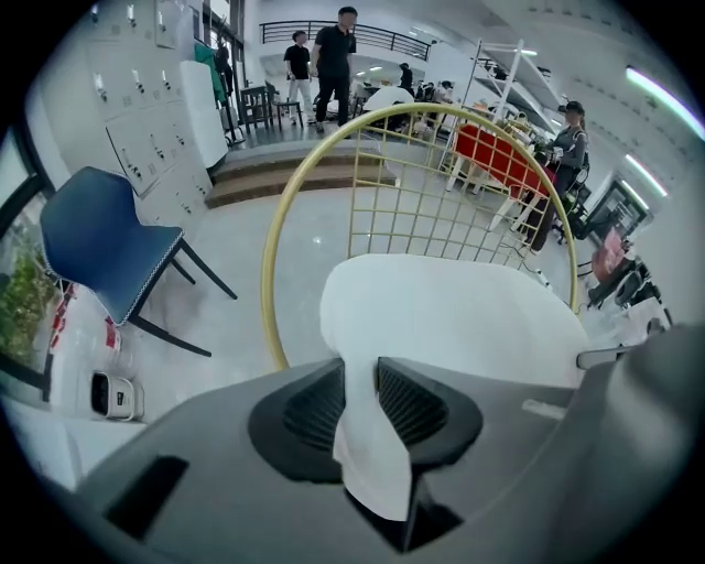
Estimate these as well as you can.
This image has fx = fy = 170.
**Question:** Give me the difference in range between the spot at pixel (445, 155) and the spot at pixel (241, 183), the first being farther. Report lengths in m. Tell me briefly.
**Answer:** Estimated 0.66 meters.

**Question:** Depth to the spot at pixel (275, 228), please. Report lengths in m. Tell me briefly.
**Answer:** 0.15 meters or so.

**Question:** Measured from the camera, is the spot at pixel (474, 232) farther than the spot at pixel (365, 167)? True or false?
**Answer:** false

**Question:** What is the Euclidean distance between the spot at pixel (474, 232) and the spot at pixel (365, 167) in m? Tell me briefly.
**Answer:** That's roughly 1.20 meters.

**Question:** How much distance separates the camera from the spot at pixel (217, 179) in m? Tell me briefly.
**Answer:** About 1.17 meters.

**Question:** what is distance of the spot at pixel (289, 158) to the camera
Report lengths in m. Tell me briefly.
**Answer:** About 1.31 meters from the camera.

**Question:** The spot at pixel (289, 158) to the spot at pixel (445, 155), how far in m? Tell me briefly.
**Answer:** I'd say 2.02 meters.

